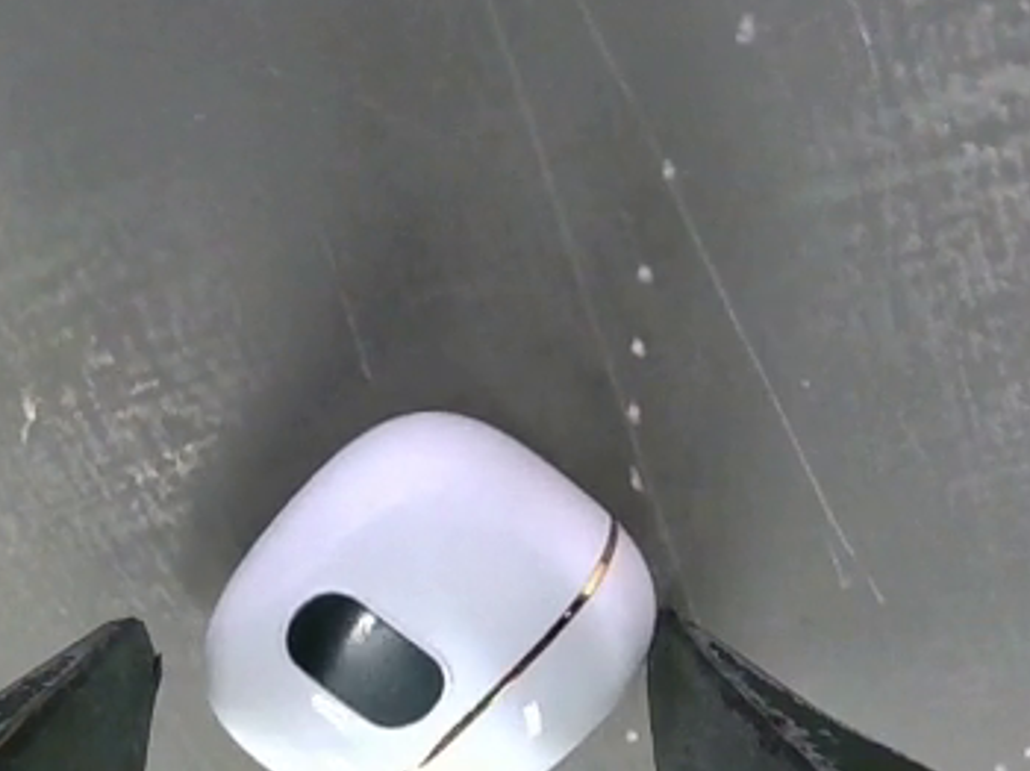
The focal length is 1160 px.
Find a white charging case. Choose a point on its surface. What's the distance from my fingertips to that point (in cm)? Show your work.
Where the fingertips would meet: at (400, 643), depth ≈ 14.9 cm
White charging case: at (434, 625), depth ≈ 13.0 cm
Forward = object depth - fingertip depth = 13.0 - 14.9 = -1.9 cm
Right of the fingertips ≈ 0.4 cm
Down from the fingertips ≈ -0.4 cm
Straight-line distance = sqrt(forward^2 + right^2 + down^2) = sqrt((-1.9)^2 + 0.4^2 + (-0.4)^2) = 2.0 cm
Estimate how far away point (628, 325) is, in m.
0.13
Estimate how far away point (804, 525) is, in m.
0.14
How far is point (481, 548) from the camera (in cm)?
12.9
